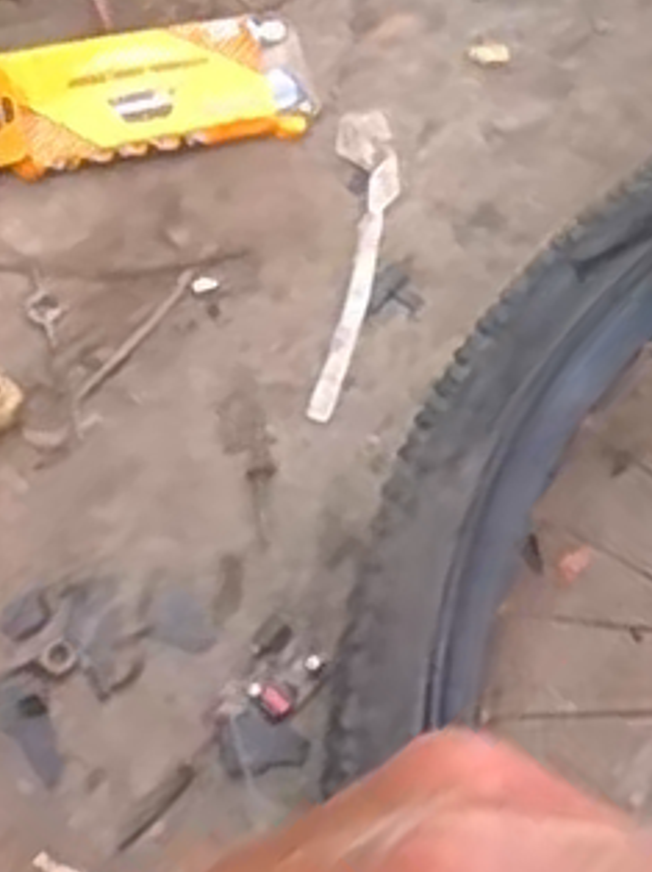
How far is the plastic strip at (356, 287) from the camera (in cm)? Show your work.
Edges: (394, 150), (320, 424)
Actual size ≈ 14.7 cm
Size in the image = sqrt((394 - 320)^2 + (424 - 150)^2) = 284 px
Focal length ≈ 1620 px
Depth = focal length * actual size / size in the image = 1620 * 14.7 / 284 = 83.9 cm
